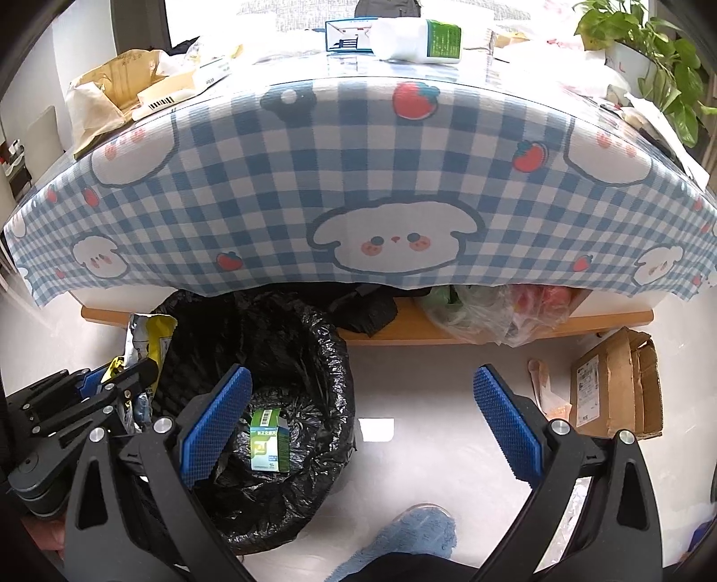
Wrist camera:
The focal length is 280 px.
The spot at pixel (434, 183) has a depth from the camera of 15.8 centimetres.
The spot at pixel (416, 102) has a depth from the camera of 11.5 centimetres.
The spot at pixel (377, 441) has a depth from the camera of 40.9 centimetres.
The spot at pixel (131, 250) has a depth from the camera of 19.9 centimetres.
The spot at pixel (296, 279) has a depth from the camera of 24.4 centimetres.
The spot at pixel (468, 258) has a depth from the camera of 21.4 centimetres.
